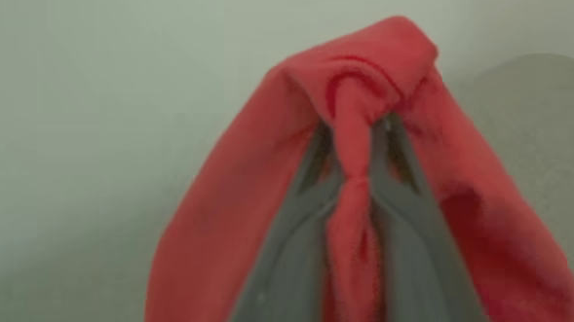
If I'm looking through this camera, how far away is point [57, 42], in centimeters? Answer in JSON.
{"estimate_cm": 45.2}
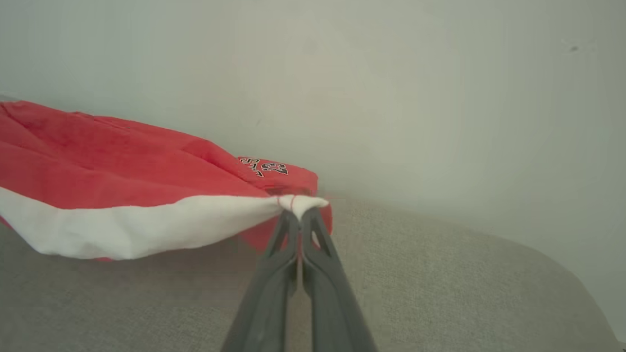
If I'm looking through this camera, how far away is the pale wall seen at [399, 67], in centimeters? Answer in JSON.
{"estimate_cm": 39.9}
